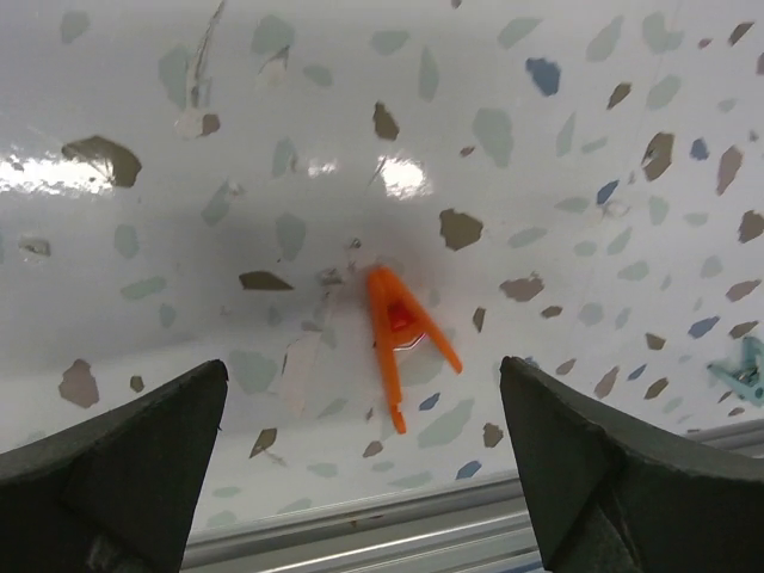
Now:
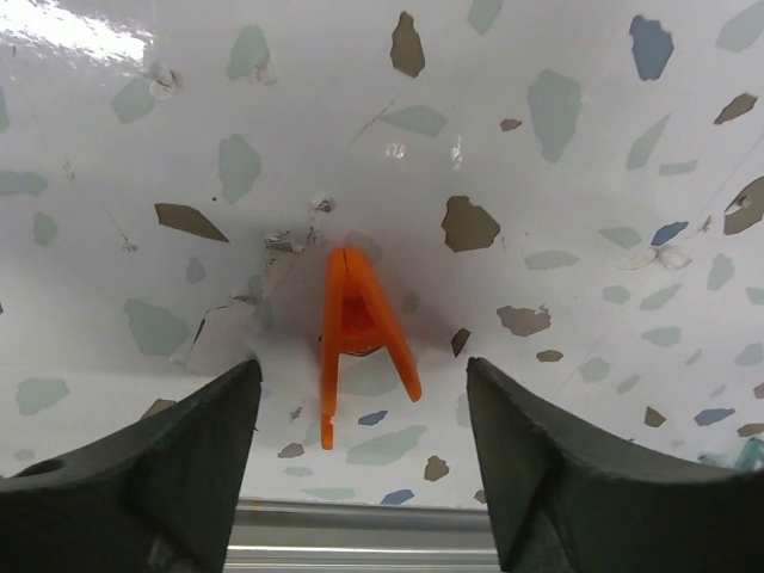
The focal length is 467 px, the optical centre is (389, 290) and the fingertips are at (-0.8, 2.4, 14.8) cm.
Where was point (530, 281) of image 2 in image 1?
[517, 256]
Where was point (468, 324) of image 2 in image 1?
[481, 302]
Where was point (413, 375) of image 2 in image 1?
[452, 354]
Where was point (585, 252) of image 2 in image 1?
[550, 224]
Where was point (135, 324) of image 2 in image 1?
[237, 371]
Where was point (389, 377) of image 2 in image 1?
[435, 361]
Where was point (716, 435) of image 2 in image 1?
[714, 342]
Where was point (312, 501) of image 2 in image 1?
[397, 500]
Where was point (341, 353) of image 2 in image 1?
[394, 349]
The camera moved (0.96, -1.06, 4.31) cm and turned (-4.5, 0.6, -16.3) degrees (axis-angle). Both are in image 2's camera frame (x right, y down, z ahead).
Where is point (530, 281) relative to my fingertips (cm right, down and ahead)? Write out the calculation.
Same point in image 1: (517, 256)
Lens distortion: small
With the camera's turn undone = (517, 256) rotated by (4.5, -0.6, 16.3) degrees = (522, 256)
Shift in y = 256 - 281 = -25 px
Pixels from centre = 256 - 290 = -34 px
Depth = (focal length · move down - pixels from centre · move ahead) / shift = (467 · (-1.06) - (-34) · 4.31) / (-25) = (-495.02 - (-146.54)) / (-25) = -348.48 / (-25) = 13.9 cm
Right of the camera = (x - centre x) · depth / focal length = (530 - 389) · 13.9 / 467 = 4.2 cm
Down from the camera = (y - centre y) · depth / focal length = (281 - 290) · 13.9 / 467 = -0.3 cm
Offset = (right, down, depth) - fingertips = (4.2, -0.3, 13.9) - (-0.8, 2.4, 14.8) = (5.0, -2.7, -0.9) cm
Would the fingertips close on that exact spot? no
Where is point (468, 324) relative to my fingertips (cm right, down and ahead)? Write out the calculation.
Same point in image 1: (481, 302)
Lens distortion: small
With the camera's turn undone = (481, 302) rotated by (4.5, -0.6, 16.3) degrees = (474, 290)
Shift in y = 290 - 324 = -34 px
Pixels from centre = 290 - 290 = 0 px
Depth = (focal length · move down - pixels from centre · move ahead) / shift = (467 · (-1.06) - 0 · 4.31) / (-34) = (-495.02 - 0) / (-34) = -495.02 / (-34) = 14.6 cm
Right of the camera = (x - centre x) · depth / focal length = (468 - 389) · 14.6 / 467 = 2.5 cm
Down from the camera = (y - centre y) · depth / focal length = (324 - 290) · 14.6 / 467 = 1.1 cm
Offset = (right, down, depth) - fingertips = (2.5, 1.1, 14.6) - (-0.8, 2.4, 14.8) = (3.3, -1.3, -0.2) cm
Would the fingertips close on that exact spot? maybe
